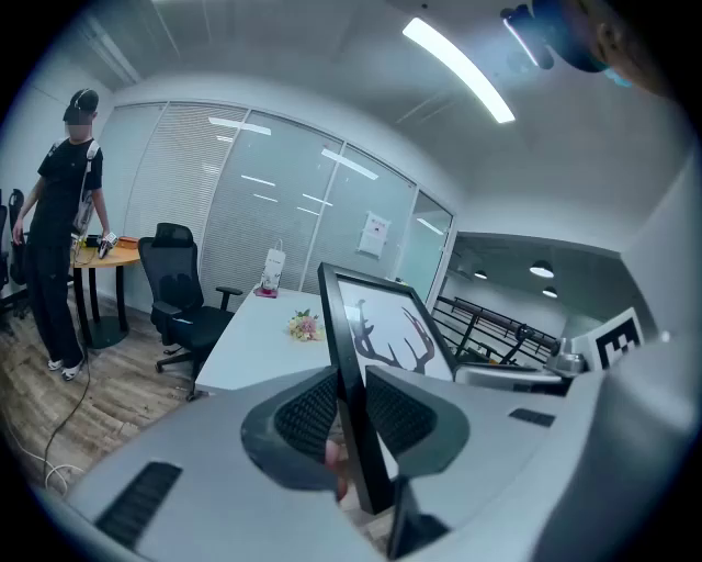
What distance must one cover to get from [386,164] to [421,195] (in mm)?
686

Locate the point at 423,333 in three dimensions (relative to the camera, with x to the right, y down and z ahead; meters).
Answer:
(0.085, 0.059, 0.177)

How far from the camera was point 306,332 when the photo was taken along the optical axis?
2.076 ft

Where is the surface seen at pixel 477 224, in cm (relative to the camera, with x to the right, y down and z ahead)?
(195.5, -88.4, 208.7)

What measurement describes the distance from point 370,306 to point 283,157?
190.0 cm

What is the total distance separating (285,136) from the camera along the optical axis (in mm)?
1317

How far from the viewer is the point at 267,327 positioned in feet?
2.092

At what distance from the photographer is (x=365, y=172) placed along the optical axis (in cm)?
169.9

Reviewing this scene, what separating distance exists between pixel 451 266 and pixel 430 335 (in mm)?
5378

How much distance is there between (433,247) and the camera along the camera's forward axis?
233.5cm

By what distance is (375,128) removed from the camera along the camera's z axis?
162.2 centimetres

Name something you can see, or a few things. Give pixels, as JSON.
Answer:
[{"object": "person", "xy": [61, 221]}]

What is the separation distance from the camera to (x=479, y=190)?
6.991 feet

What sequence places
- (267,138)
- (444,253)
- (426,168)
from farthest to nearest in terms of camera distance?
(444,253), (426,168), (267,138)

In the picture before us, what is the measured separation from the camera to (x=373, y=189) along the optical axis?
1775mm

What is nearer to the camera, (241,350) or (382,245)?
(241,350)

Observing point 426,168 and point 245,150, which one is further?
point 426,168

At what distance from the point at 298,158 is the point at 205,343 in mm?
1786
